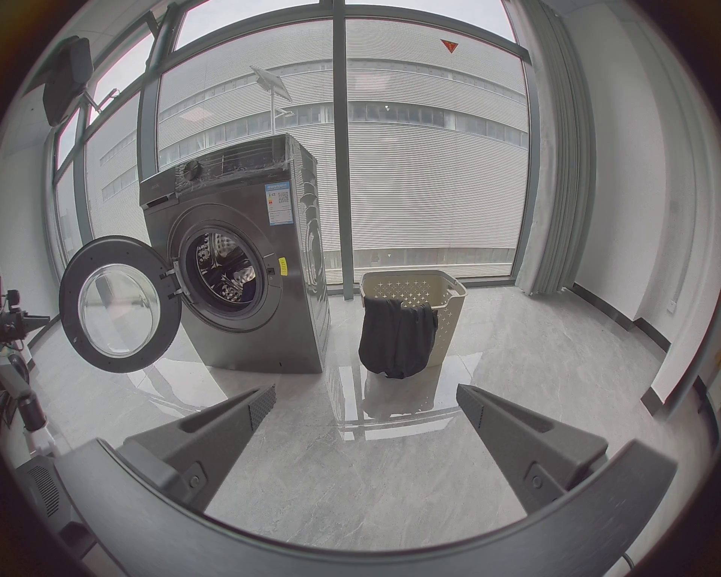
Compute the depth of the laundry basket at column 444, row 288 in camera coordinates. 81 cm
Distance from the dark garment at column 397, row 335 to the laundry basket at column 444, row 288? 35 cm
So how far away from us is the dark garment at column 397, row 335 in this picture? 61 cm
